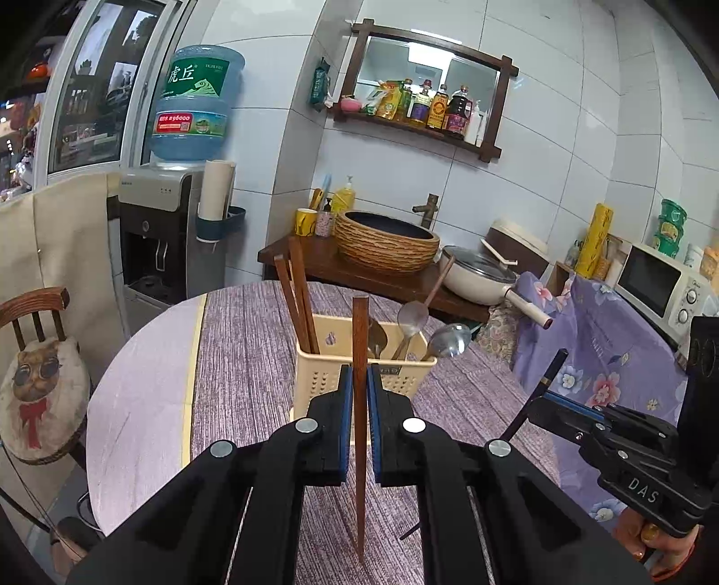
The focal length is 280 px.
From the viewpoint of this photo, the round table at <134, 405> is twenty-six centimetres away.
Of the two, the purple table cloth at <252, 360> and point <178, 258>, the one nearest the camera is the purple table cloth at <252, 360>.
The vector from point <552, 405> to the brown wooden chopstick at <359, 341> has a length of twelve centimetres.
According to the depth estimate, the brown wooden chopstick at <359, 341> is eleven centimetres from the camera.
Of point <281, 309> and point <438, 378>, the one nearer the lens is point <438, 378>.
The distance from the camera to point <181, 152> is sixty centimetres.
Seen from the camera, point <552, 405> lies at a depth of twelve centimetres.
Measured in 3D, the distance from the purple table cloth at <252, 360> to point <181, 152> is sixty-seven centimetres.
